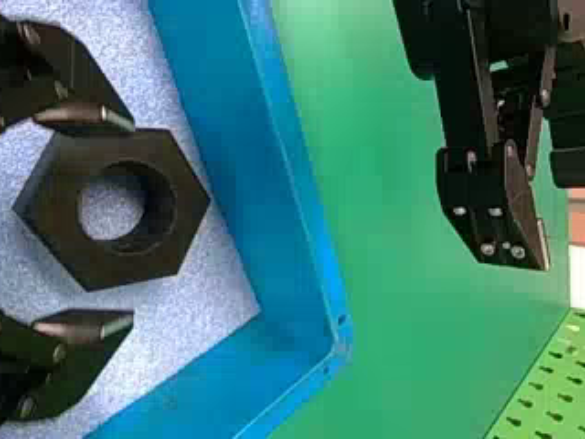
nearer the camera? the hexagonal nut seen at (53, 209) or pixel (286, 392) hexagonal nut seen at (53, 209)
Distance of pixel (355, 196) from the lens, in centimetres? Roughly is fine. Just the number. 41
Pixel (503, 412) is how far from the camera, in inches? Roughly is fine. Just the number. 28
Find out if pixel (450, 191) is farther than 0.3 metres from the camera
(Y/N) N
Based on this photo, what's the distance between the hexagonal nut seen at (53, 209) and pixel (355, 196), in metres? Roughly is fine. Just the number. 0.28
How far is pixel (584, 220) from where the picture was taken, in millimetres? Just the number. 1406
